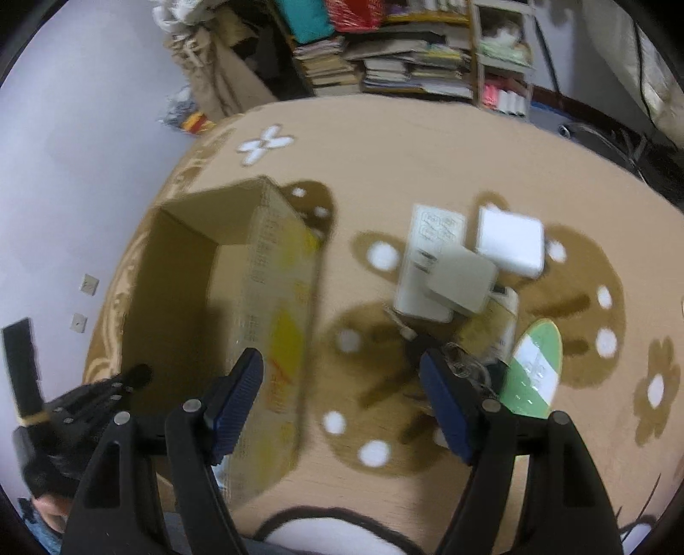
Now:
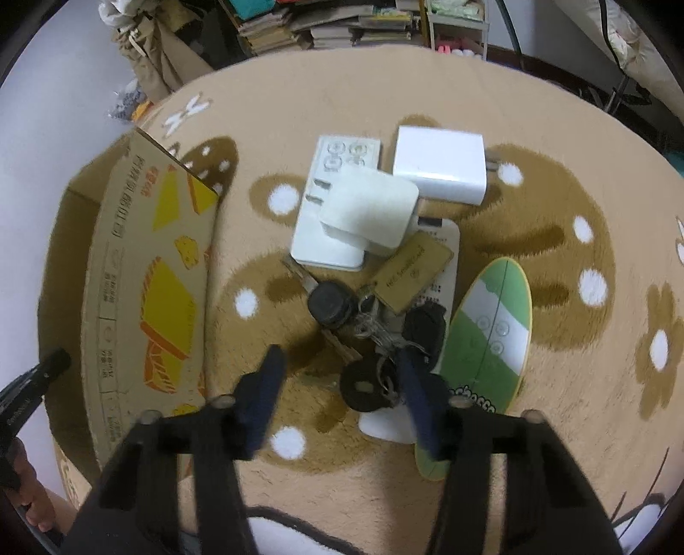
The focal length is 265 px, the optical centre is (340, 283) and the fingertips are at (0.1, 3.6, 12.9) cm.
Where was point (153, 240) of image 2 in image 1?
[279, 285]
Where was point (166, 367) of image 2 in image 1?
[280, 392]
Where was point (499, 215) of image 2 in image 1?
[545, 285]
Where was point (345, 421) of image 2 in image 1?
[423, 436]
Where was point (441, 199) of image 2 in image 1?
[509, 273]
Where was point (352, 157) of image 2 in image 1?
[444, 230]
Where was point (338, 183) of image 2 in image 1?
[443, 260]
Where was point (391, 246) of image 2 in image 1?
[475, 311]
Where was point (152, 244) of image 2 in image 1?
[279, 288]
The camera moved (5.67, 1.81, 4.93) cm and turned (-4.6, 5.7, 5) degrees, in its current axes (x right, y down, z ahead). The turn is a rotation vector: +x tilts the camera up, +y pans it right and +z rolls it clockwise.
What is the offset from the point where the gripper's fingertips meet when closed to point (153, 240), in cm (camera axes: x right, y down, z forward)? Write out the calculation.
Match in image 1: (279, 285)
Lens distortion: too large to triangulate
Depth by eye ≈ 13.7 cm
Right of the camera ≈ -12.0 cm
Down from the camera ≈ -2.8 cm
From the fingertips = (right, down, depth) - fingertips = (-12.0, -2.8, 13.7) - (0.1, 3.6, 12.9) = (-12.1, -6.4, 0.8) cm
Between the fingers? no
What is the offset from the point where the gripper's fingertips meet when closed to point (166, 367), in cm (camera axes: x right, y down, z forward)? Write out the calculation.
Match in image 1: (280, 392)
Lens distortion: too large to triangulate
Depth by eye ≈ 14.0 cm
Right of the camera ≈ -11.5 cm
Down from the camera ≈ 5.5 cm
From the fingertips = (right, down, depth) - fingertips = (-11.5, 5.5, 14.0) - (0.1, 3.6, 12.9) = (-11.6, 1.9, 1.1) cm
Between the fingers? no
